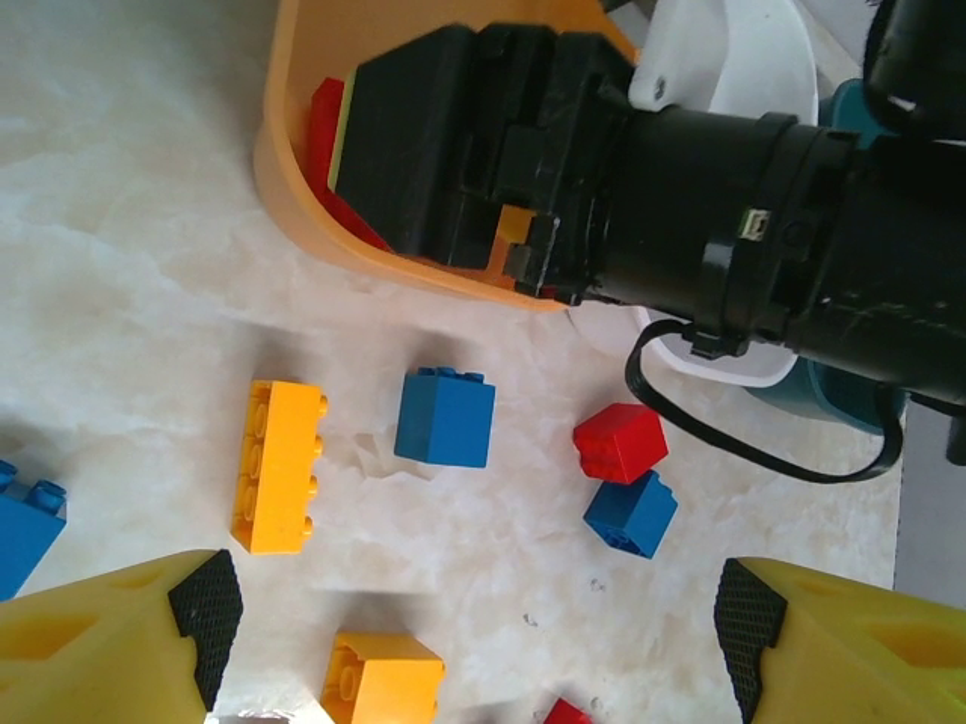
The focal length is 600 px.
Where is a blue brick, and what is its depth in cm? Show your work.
Position in the image: (446, 418)
Opposite edges: (439, 465), (452, 368)
Apparent span = √((452 − 439)² + (465 − 368)²) = 98 px
True span ≈ 4.3 cm
Distance = focal length × true span / apparent span = 600 × 4.3 / 98 = 26.3 cm
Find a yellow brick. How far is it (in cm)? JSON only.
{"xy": [283, 465], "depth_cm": 21.9}
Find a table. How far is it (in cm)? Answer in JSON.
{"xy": [121, 302], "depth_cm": 21.8}
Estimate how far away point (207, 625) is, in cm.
8.5
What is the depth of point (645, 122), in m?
0.15
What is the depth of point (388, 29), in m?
0.28
